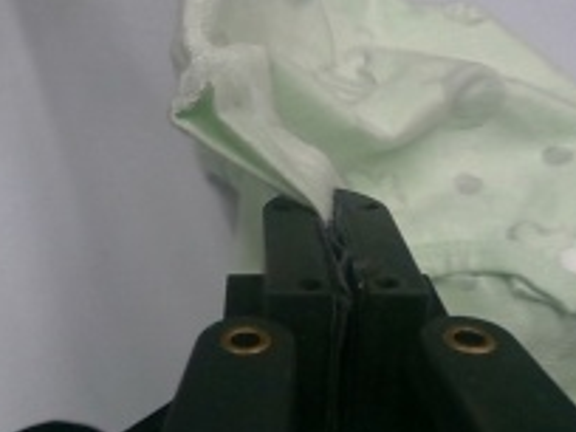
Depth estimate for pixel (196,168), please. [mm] It's about 207 mm away.
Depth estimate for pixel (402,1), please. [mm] It's about 233 mm away.
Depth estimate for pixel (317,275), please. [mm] It's about 84 mm away.
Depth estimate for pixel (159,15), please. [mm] It's about 253 mm away.
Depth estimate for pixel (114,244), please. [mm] It's about 183 mm away.
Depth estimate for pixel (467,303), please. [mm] It's about 170 mm away.
